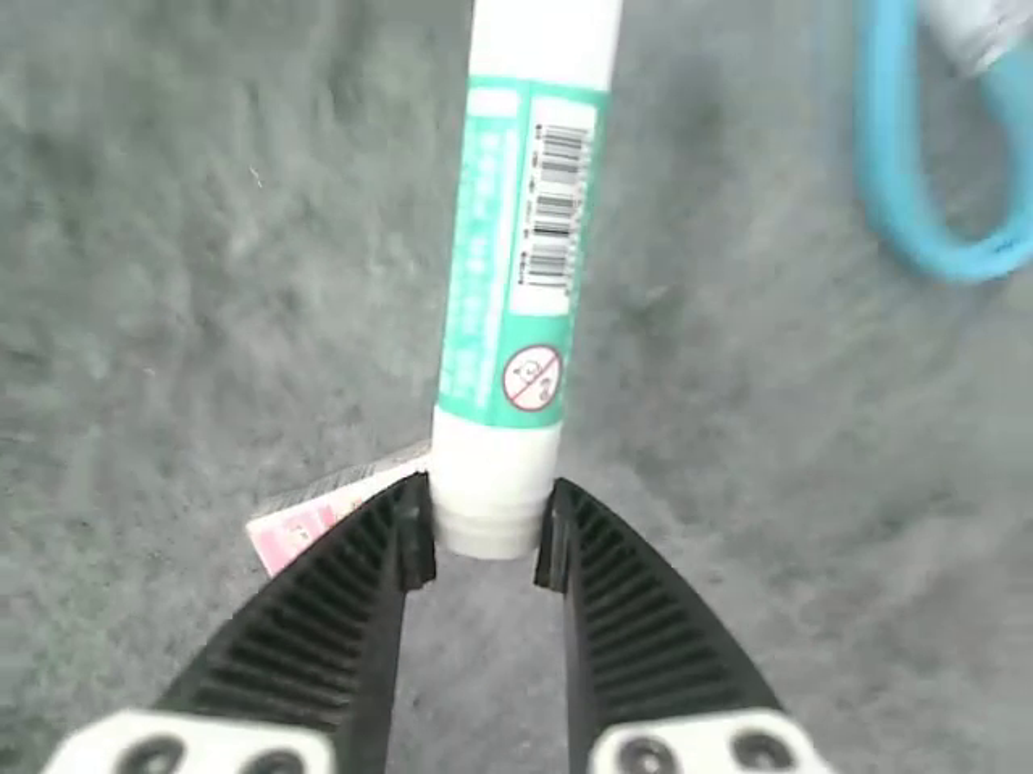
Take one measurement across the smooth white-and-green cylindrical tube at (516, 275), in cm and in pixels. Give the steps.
Actual span ≈ 2.0 cm
Opposite edges: (450, 269), (575, 282)
Span in the image = √((575 - 450)² + (282 - 269)²) = 126 px
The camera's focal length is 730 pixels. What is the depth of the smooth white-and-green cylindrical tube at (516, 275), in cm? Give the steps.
Distance from the camera = focal length × actual span / span in the image = 730 × 2.0 / 126 = 11.6 cm
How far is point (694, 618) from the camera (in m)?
0.095
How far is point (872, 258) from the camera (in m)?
0.187
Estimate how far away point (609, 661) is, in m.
0.090
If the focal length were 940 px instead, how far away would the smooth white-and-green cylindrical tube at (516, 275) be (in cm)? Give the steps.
Distance from the camera = focal length × actual span / span in the image = 940 × 2.0 / 126 = 14.9 cm
